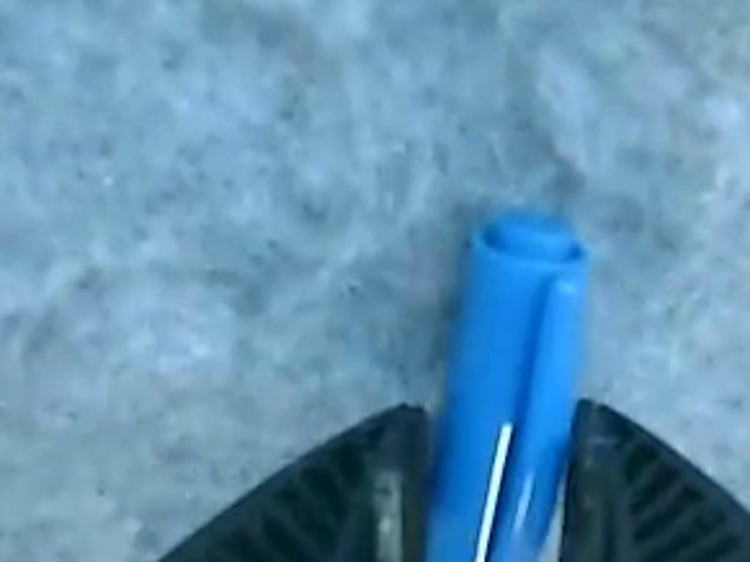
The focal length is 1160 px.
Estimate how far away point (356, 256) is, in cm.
12.1
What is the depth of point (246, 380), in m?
0.126
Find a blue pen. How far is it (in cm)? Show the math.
Position in the image: (503, 369)
Edge pixels: (429, 518), (546, 538)
Span in pixels = √((546 − 429)² + (538 − 518)²) = 119 px
True span ≈ 1.2 cm
Distance from the camera = focal length × true span ÷ span in pixels = 1160 × 1.2 ÷ 119 = 11.7 cm
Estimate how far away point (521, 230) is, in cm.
11.6
